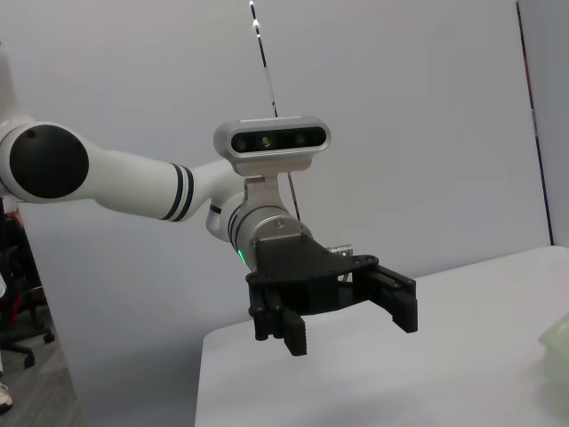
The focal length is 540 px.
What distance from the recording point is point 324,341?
715 mm

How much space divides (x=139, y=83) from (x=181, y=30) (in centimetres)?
10.0

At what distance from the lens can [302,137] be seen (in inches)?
17.02

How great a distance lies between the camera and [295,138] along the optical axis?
16.99 inches

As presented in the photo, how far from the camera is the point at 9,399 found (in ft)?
7.859

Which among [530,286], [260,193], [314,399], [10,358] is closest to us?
[260,193]

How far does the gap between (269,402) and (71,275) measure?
42.1 cm

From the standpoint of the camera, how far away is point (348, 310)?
809 mm

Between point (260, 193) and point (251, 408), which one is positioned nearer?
point (260, 193)

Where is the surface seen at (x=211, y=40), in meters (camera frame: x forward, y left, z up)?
(0.802, 0.118, 0.259)

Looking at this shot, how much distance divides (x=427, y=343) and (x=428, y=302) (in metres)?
0.132

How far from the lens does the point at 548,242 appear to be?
898 millimetres

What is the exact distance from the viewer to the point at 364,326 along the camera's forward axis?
0.734m

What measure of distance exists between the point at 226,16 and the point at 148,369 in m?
0.564

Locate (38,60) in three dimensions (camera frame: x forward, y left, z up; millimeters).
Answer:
(790, 366, 224)

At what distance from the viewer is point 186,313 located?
86.5 cm

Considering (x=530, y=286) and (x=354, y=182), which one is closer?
(x=530, y=286)

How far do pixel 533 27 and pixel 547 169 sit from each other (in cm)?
21.9

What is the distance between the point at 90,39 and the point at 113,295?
15.24 inches

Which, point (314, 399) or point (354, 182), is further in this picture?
point (354, 182)

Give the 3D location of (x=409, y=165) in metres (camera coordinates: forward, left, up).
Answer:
(0.860, -0.190, 0.079)

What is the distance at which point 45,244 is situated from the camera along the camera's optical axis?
829 millimetres

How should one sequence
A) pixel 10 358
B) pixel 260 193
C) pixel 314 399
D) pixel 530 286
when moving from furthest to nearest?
pixel 10 358 > pixel 530 286 > pixel 314 399 > pixel 260 193
